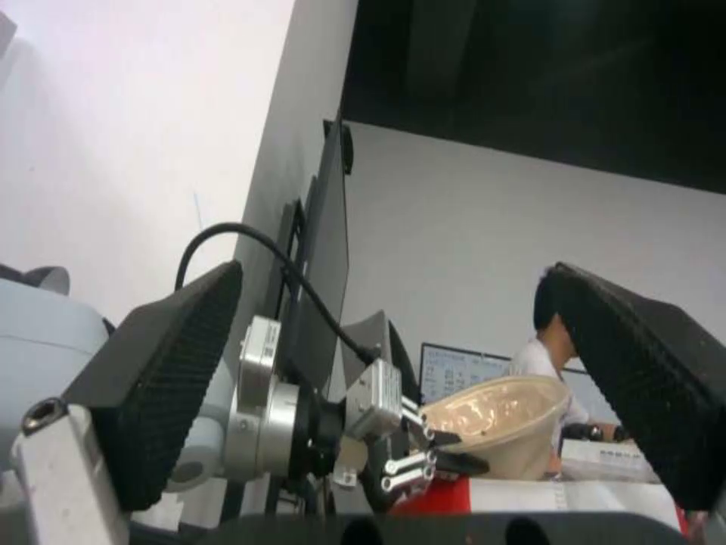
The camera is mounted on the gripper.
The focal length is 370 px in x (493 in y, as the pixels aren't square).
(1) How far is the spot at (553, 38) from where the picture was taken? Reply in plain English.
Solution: Seen from the camera, the spot at (553, 38) lies at a depth of 127.4 inches.
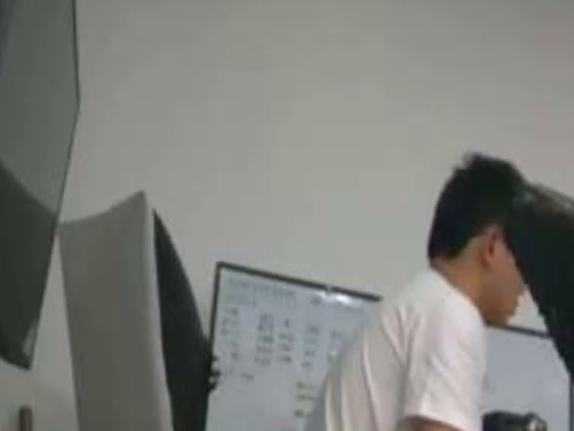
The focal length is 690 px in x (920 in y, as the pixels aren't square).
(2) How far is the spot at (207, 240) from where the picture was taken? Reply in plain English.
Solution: Seen from the camera, the spot at (207, 240) lies at a depth of 120.0 inches.
